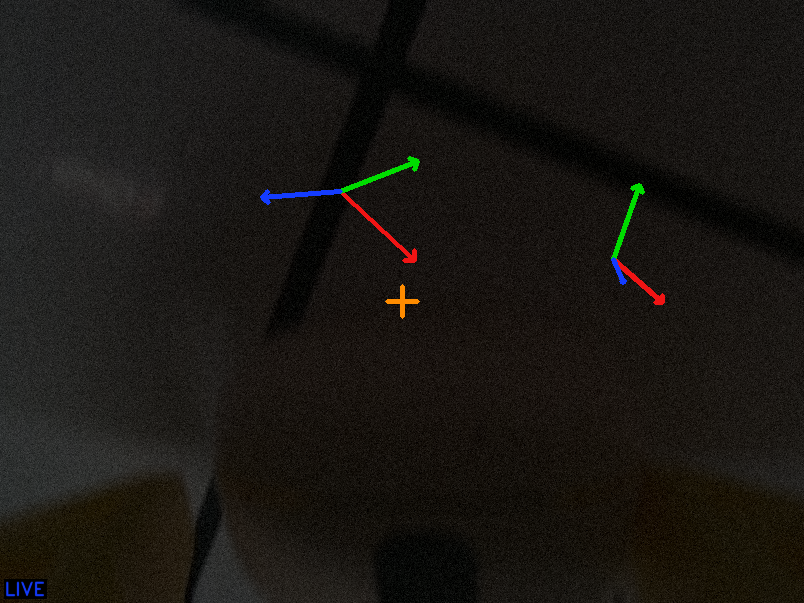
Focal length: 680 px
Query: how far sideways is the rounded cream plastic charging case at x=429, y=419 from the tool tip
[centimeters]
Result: right 0.2 centimeters
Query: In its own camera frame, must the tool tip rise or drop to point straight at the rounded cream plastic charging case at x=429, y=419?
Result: up
